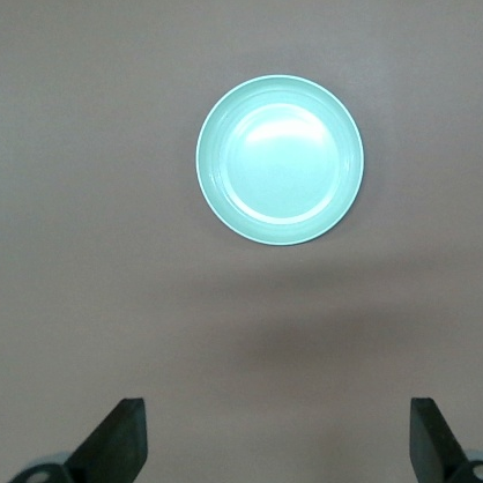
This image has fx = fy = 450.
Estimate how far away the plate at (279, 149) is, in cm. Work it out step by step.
True size ~ 19.5 cm
Edge pixels: (280, 75), (280, 244)
Size in pixels = 244 - 75 = 169 px
Distance from the camera = focal length * true size / size in pixels = 450 * 19.5 / 169 = 51.9 cm
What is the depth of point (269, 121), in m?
0.535
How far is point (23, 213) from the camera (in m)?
0.562
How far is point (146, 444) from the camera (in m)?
0.151
